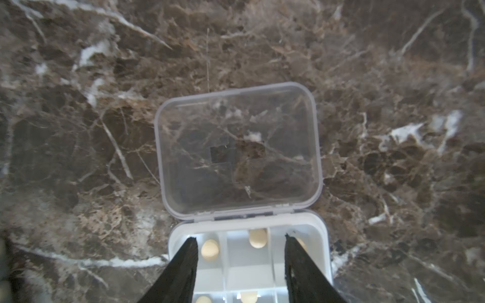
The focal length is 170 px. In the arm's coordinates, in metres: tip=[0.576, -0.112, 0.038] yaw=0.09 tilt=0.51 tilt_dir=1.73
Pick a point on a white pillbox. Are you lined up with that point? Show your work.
White pillbox: pixel (248, 262)
Where the gripper would land: (241, 234)
Offset right in the image ~ 0.005 m
Offset up in the image ~ -0.019 m
Image right, in the arm's axes = (cos(yaw), sin(yaw)) = (cos(0.09), sin(0.09)) = (0.996, 0.090)
Image up, in the arm's axes = (-sin(yaw), cos(yaw)) = (-0.090, 0.996)
Move = offset right * image right + offset up * image up = 0.005 * (0.996, 0.090) + (-0.019) * (-0.090, 0.996) = (0.007, -0.018) m
Goal = tip + move = (0.576, -0.112) + (0.007, -0.018) = (0.583, -0.130) m
Length of the move = sqrt(0.007**2 + (-0.018)**2) = 0.019 m
Lined up (within 0.02 m)? 0.019 < 0.02, so yes
